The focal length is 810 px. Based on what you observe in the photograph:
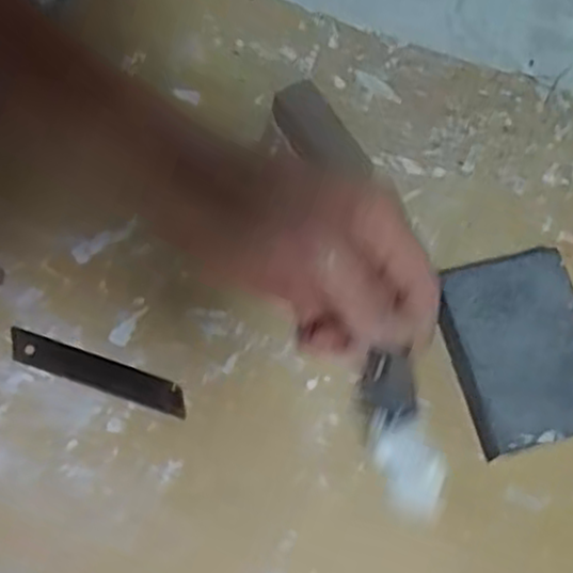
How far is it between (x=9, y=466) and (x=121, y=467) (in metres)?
0.056

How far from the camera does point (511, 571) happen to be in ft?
1.298

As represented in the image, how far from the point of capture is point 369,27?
522 mm

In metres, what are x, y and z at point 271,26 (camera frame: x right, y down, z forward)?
(-0.009, -0.160, 0.514)

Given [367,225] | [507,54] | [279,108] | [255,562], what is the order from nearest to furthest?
[367,225], [255,562], [279,108], [507,54]

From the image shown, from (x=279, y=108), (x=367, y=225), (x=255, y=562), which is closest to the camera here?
(x=367, y=225)

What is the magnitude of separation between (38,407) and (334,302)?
0.571ft

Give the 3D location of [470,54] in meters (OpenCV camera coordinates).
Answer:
(0.115, -0.145, 0.518)

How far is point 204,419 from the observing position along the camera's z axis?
42.1 cm

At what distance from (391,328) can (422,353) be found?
1.9 centimetres

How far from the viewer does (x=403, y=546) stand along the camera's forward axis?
15.73 inches

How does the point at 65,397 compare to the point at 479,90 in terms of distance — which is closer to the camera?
the point at 65,397

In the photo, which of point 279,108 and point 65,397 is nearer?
point 65,397

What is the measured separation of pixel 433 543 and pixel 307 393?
0.099 metres

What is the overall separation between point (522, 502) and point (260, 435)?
5.43 inches

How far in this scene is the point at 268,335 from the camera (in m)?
0.433

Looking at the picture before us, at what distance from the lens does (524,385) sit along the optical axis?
406 millimetres

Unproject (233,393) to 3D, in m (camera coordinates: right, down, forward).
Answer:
(-0.028, 0.056, 0.426)

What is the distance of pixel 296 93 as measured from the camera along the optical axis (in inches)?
18.33

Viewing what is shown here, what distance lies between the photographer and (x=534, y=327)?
1.380 ft

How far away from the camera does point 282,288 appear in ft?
1.170

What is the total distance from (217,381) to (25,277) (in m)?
0.121

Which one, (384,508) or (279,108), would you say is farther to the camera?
(279,108)
